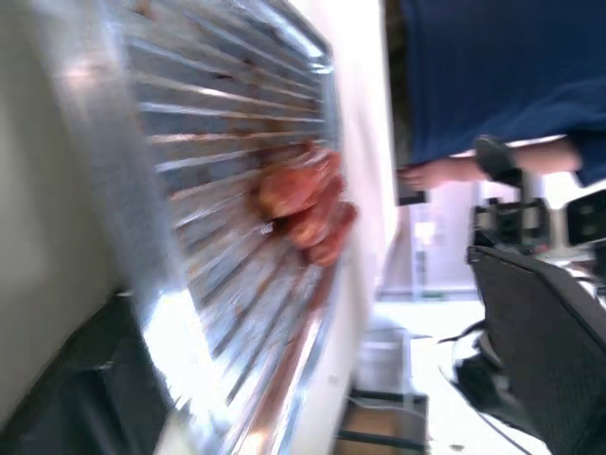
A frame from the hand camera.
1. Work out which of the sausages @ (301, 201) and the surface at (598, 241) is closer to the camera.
the sausages @ (301, 201)
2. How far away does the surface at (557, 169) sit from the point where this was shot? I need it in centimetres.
82.7 centimetres
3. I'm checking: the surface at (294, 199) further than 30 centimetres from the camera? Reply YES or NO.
NO
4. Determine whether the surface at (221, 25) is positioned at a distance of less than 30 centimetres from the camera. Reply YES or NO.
YES
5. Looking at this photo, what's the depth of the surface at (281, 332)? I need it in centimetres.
16.2 centimetres
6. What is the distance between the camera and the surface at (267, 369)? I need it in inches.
5.8 inches
